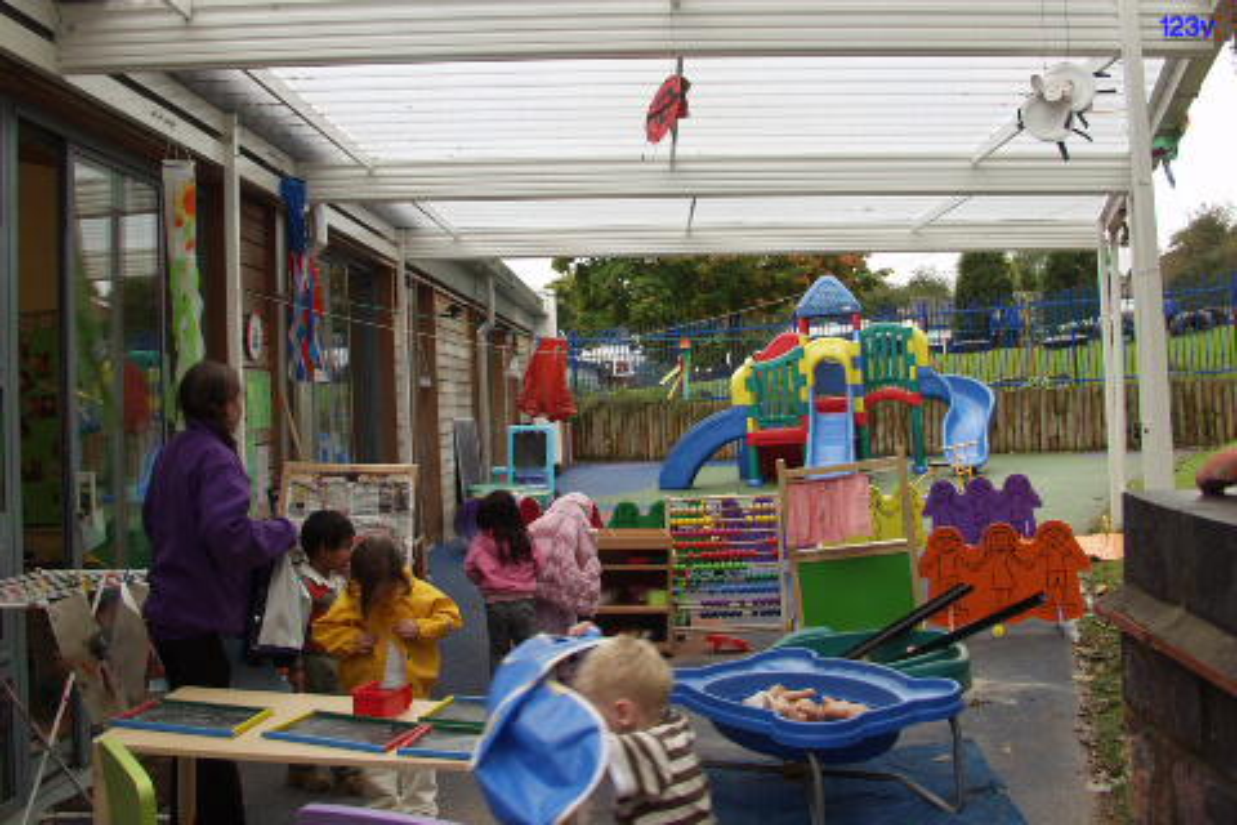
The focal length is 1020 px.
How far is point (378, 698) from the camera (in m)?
3.211
